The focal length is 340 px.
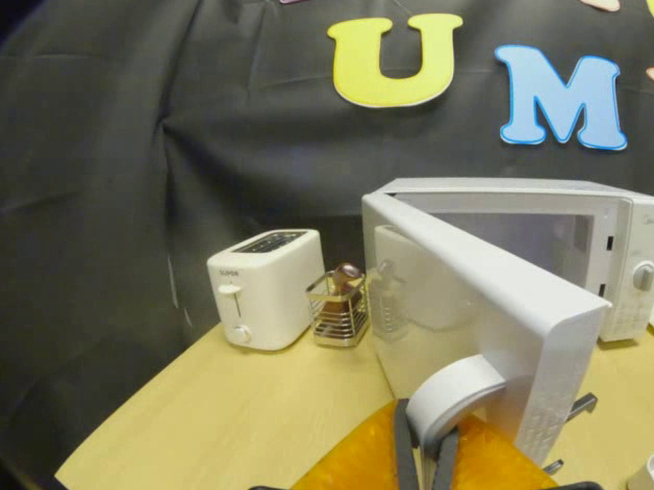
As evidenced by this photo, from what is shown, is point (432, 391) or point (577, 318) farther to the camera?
point (432, 391)

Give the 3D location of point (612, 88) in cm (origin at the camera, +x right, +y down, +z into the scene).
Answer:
(71.3, -50.5, 54.6)

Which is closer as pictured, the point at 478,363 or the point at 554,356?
the point at 554,356

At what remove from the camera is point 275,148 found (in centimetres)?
81.6

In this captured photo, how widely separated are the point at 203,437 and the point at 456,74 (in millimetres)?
942

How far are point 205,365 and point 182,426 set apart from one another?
0.161m

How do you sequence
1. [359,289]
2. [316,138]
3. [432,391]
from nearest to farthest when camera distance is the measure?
[432,391] < [359,289] < [316,138]

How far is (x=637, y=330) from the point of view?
340mm

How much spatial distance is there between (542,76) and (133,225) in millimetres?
1155

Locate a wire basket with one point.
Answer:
(341,304)

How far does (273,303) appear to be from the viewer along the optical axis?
52.4 cm

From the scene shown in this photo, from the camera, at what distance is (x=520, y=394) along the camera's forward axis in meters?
0.093

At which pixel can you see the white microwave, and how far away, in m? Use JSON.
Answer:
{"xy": [573, 239], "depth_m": 0.404}

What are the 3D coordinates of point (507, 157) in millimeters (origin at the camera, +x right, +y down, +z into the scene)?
(422, -249, 692)

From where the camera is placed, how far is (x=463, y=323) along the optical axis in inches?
5.40

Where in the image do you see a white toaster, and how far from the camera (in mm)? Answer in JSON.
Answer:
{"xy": [266, 286], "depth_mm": 515}

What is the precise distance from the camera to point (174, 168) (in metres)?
0.893

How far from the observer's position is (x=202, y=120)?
2.767 ft

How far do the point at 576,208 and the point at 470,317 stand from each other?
0.353 metres

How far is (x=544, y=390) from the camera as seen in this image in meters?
0.088
